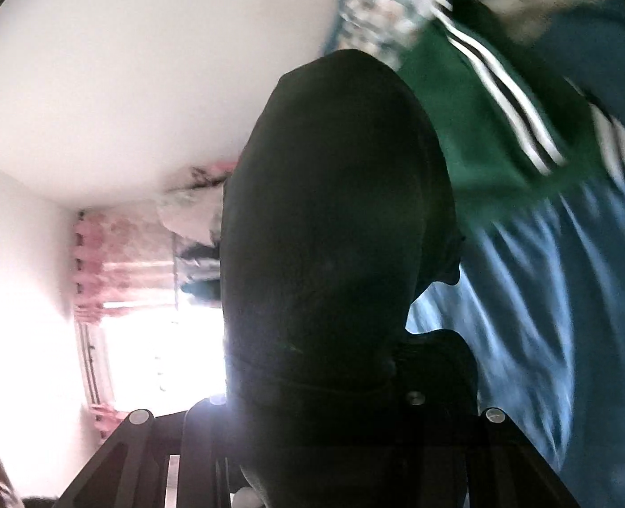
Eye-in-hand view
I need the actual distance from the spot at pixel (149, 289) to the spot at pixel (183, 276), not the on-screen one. 47 cm
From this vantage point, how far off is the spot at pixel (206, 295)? 206 cm
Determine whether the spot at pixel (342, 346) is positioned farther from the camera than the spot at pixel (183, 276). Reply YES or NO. NO
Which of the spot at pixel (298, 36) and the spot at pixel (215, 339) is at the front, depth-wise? the spot at pixel (298, 36)
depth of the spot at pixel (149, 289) 219 cm
